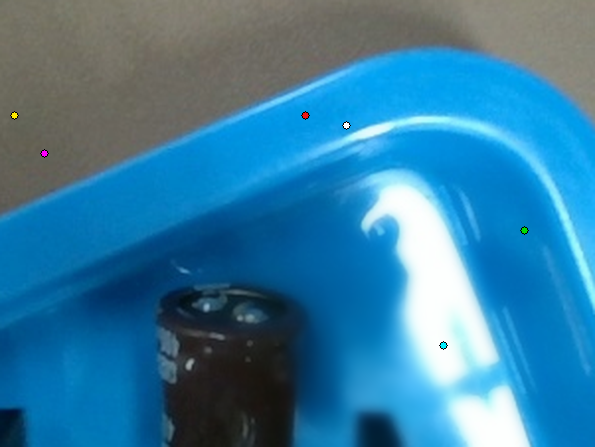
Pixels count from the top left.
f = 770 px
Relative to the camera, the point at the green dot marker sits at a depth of 15 centimeters.
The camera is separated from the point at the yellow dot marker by 15 centimeters.
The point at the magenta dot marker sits 16 centimeters from the camera.
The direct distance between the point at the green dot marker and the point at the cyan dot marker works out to 4 centimeters.
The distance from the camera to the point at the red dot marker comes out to 13 centimeters.
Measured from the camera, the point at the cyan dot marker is 17 centimeters away.
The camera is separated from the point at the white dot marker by 13 centimeters.
